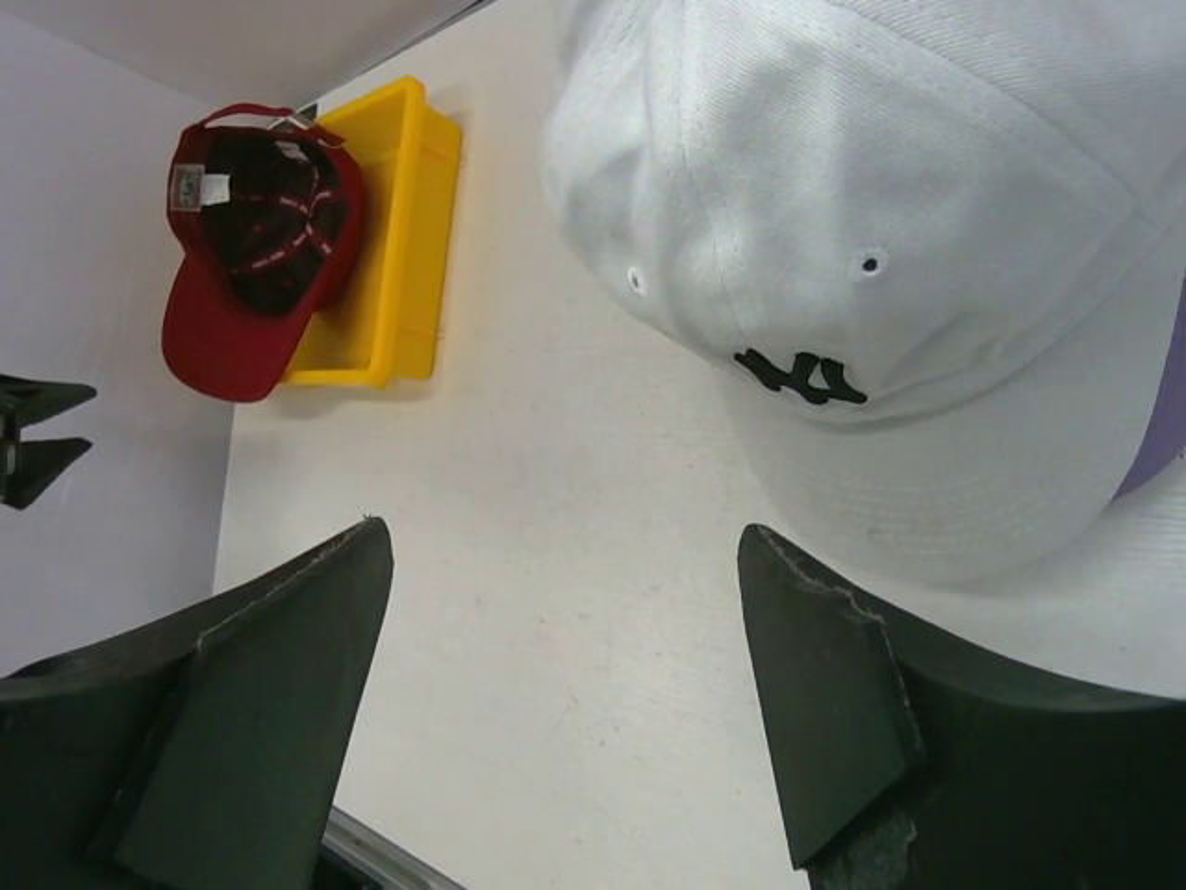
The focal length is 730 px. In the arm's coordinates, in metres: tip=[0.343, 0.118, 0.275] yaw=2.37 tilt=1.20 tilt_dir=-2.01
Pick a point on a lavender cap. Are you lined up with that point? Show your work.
Lavender cap: at (1153, 471)
Where the gripper would land if lowered straight down: (933, 570)
Offset right in the picture ≈ 0.092 m
Offset up in the picture ≈ 0.031 m
Picture right, in the arm's axes = (cos(yaw), sin(yaw)) = (cos(2.37), sin(2.37)) = (-0.717, 0.697)
Picture up, in the arm's axes = (-sin(yaw), cos(yaw)) = (-0.697, -0.717)
Move = offset right · picture right + offset up · picture up = 0.092 · (-0.717, 0.697) + 0.031 · (-0.697, -0.717) = (-0.088, 0.042) m
New position = tip + move = (0.343, 0.118) + (-0.088, 0.042) = (0.255, 0.160) m
Length of the move = √((-0.088)² + 0.042²) = 0.098 m
Lined up (within 0.02 m)? 0.098 ≥ 0.02, so no
